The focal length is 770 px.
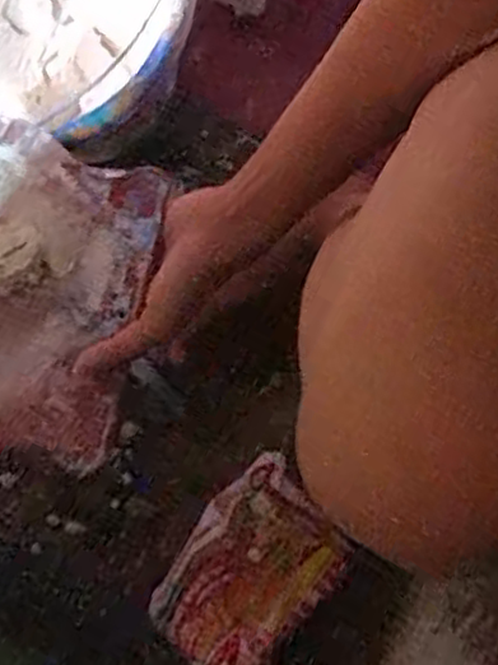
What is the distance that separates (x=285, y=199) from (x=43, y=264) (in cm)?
14.7

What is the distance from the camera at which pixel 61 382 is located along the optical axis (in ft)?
1.503

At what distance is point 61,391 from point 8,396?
1.19 inches

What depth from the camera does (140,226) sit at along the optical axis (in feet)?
1.516

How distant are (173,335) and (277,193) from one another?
9.9cm

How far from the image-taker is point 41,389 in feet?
1.505

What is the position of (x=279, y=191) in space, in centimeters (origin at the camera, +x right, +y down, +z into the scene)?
(1.7, -7.8, 41.6)

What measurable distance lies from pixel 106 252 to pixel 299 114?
14.2cm

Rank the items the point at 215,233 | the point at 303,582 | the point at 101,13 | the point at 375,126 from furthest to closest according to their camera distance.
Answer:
the point at 101,13, the point at 303,582, the point at 215,233, the point at 375,126

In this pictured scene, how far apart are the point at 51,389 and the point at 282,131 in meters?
0.195

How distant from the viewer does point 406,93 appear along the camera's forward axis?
1.226 ft

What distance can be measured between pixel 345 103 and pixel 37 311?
0.212m

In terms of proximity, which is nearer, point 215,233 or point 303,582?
point 215,233

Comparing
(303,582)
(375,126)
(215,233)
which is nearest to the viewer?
(375,126)

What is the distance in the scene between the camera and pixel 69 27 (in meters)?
0.613

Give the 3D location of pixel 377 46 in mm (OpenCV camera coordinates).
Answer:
(65, -146, 372)

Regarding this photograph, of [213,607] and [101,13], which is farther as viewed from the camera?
[101,13]

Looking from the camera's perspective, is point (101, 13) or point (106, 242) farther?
point (101, 13)

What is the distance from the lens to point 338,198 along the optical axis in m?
0.404

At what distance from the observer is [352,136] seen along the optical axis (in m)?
0.394

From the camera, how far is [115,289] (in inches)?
18.04

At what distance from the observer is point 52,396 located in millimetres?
458

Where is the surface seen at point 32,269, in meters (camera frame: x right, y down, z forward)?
(-0.123, -0.038, 0.457)
